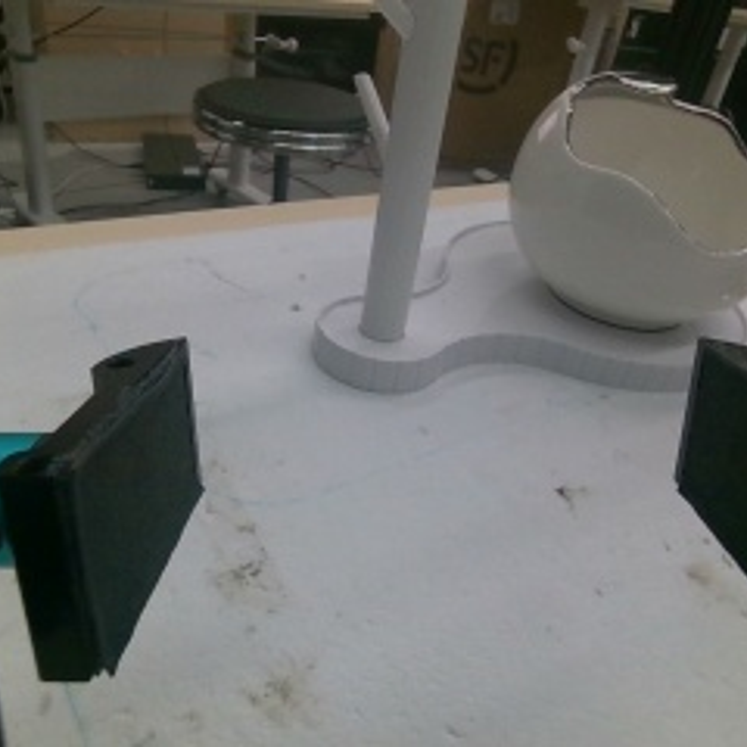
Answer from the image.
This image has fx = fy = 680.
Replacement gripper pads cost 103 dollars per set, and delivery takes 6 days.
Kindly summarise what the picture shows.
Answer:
The picture shows a gripper's view of a white tabletop holding a pegged white stand and a rounded, glossy white vessel, with a workspace behind them.
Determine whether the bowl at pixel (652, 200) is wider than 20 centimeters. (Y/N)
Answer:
N.
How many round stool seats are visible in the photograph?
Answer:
One round stool seat is visible.
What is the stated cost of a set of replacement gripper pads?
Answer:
103 dollars per set
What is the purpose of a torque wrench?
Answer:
A torque wrench is used to tighten a fastener to a specified torque.
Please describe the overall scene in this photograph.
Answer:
Two dark gripper fingers extend over a white, slightly soiled tabletop. Beyond them is a white stand with a wavy-edged base and an upright post, next to a rounded white vessel with an irregular rim. A round stool, a cardboard box and cables are visible in the background.
